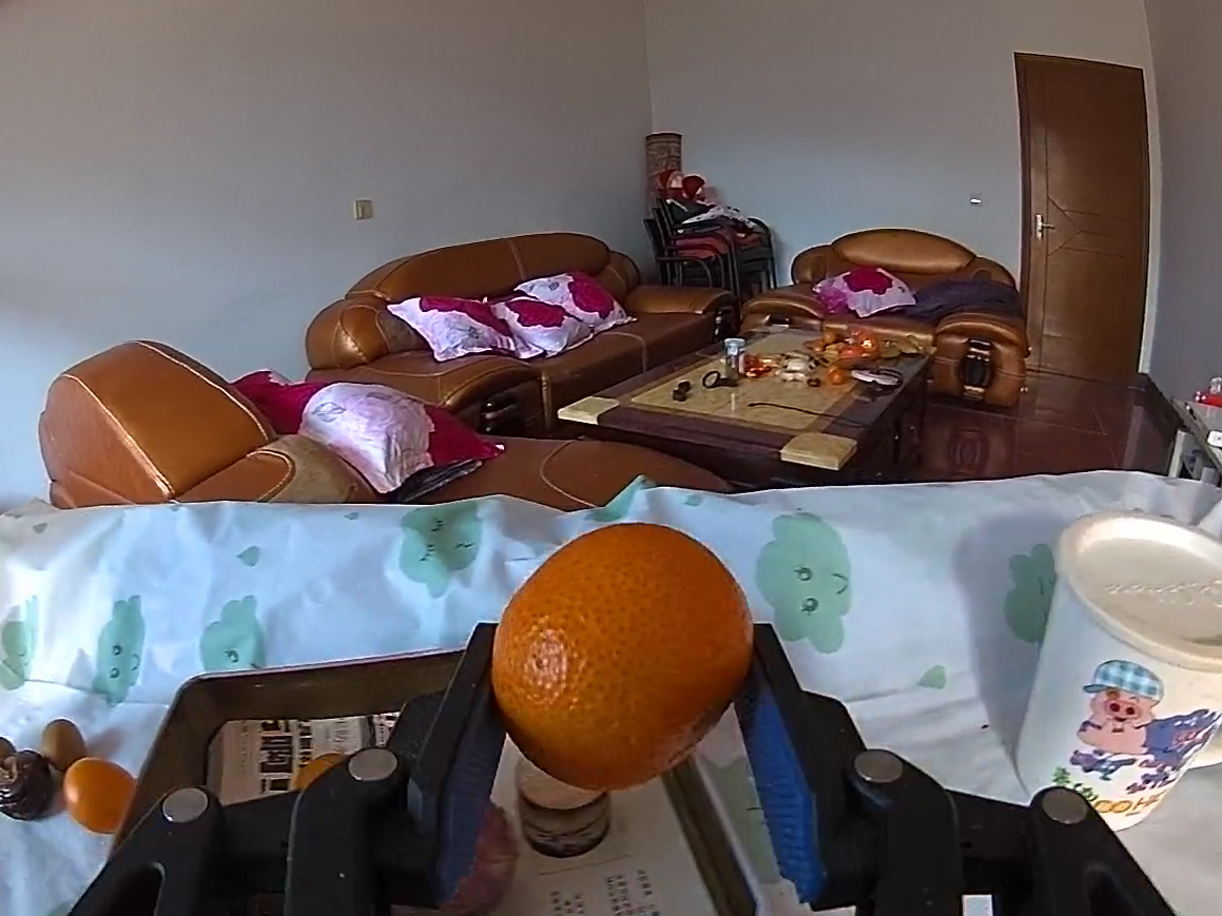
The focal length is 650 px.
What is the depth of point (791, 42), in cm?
356.4
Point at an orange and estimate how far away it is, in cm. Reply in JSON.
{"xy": [625, 644], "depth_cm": 9.3}
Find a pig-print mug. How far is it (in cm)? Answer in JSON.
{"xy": [1165, 625], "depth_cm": 14.2}
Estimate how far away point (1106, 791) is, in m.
0.16
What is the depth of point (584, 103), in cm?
366.3
